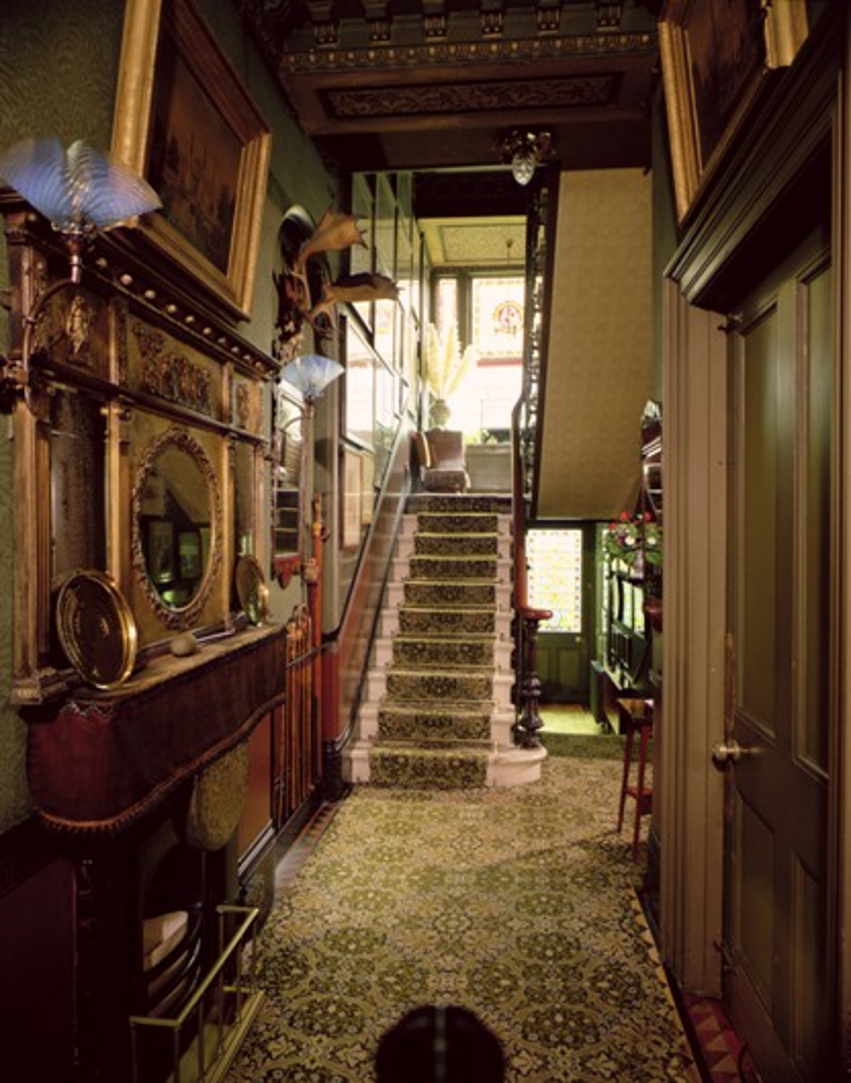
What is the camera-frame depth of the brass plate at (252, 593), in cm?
275.6
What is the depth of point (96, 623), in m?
1.679
